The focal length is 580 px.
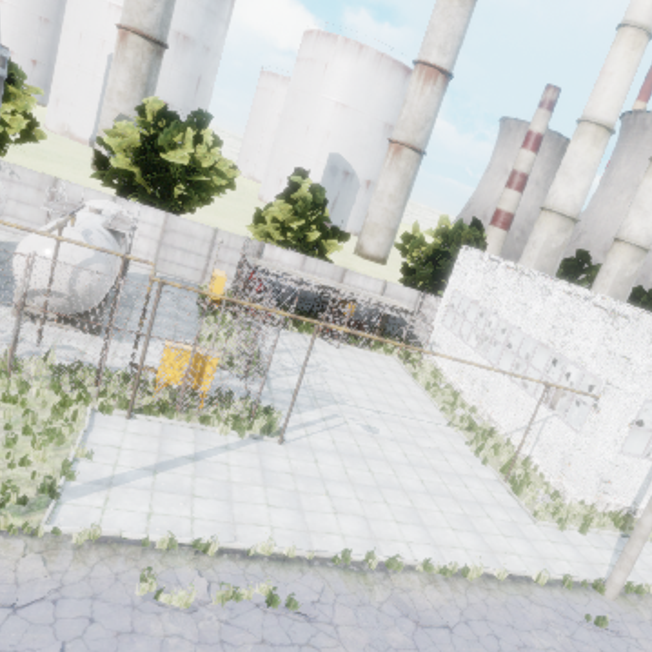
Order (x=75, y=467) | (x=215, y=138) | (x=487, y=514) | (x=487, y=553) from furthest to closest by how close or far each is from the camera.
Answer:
(x=215, y=138) → (x=487, y=514) → (x=487, y=553) → (x=75, y=467)

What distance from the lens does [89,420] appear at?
18181 mm

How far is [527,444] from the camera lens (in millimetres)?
25742

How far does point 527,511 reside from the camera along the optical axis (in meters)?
20.4

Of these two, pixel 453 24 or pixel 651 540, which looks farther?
pixel 453 24

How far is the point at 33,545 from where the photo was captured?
12557 mm

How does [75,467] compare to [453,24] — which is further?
[453,24]

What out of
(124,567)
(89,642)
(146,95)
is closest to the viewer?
(89,642)

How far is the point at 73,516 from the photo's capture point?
1376cm

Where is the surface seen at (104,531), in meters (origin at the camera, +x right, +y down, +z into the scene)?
(-4.78, 4.60, 13.36)

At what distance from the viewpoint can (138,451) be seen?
1723 cm

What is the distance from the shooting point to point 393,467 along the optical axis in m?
20.9

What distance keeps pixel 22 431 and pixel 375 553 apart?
984 cm

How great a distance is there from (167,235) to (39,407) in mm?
21250

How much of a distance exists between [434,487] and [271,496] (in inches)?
260

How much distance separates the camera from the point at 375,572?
14.6m

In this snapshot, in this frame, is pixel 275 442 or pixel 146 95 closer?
pixel 275 442

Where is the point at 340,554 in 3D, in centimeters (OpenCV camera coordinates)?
(43, 597, 1472)

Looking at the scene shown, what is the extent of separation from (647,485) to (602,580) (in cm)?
826

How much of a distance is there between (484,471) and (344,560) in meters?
10.4

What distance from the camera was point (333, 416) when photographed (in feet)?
78.8

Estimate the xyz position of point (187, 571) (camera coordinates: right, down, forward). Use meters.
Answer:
(-2.92, 5.39, 12.84)

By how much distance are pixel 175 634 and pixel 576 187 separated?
3723 cm
